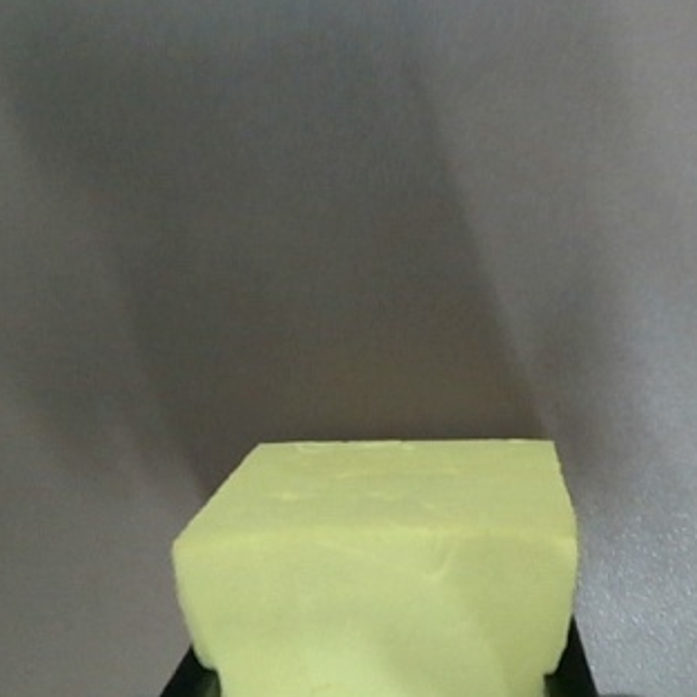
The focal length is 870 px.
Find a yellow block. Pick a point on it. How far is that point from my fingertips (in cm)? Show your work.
Where the fingertips would meet: pixel (391, 644), depth ≈ 16.4 cm
Yellow block: pixel (377, 588), depth ≈ 12.8 cm
Ahead = object depth - fingertip depth = 12.8 - 16.4 = -3.6 cm
Right of the fingertips ≈ 0.0 cm
Down from the fingertips ≈ -2.1 cm
Distance = √(ahead² + right² + down²) = √((-3.6)² + 0.0² + (-2.1)²) = 4.2 cm
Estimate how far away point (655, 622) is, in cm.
19.3
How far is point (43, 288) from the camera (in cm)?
18.9
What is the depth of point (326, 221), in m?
0.185
